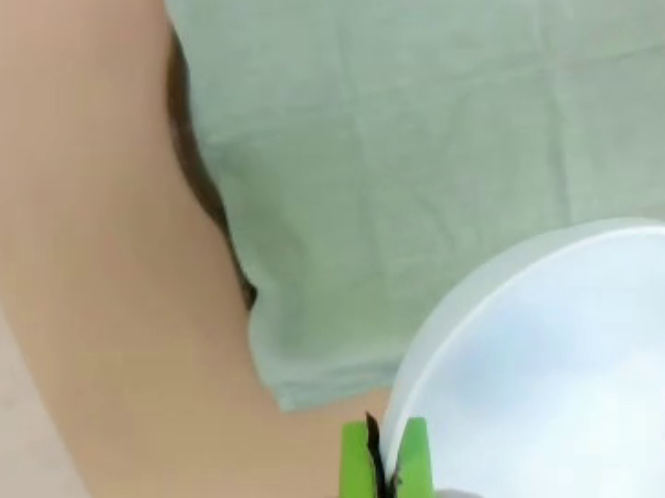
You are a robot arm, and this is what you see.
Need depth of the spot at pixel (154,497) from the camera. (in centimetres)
44.8 cm.
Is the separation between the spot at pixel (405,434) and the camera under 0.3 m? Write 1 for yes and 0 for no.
1
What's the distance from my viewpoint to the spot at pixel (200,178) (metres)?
0.372 m.
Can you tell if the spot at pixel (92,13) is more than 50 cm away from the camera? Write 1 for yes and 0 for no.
0
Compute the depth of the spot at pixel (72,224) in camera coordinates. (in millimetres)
374 mm.
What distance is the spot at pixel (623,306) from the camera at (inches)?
6.0 in.
